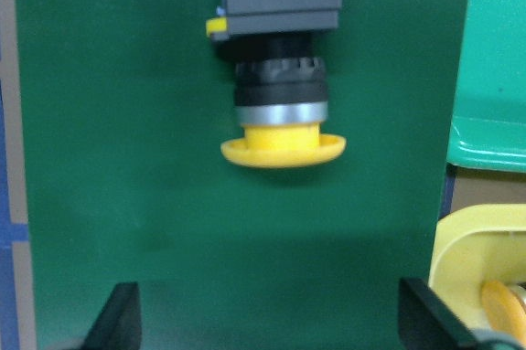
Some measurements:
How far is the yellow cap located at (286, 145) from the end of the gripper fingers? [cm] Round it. About 6 centimeters straight-line.
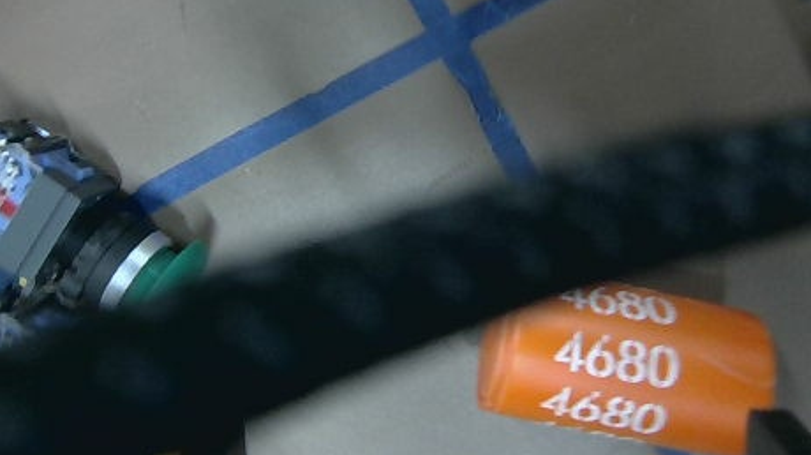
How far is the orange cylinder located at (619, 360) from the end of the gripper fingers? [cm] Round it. About 8 centimeters straight-line.
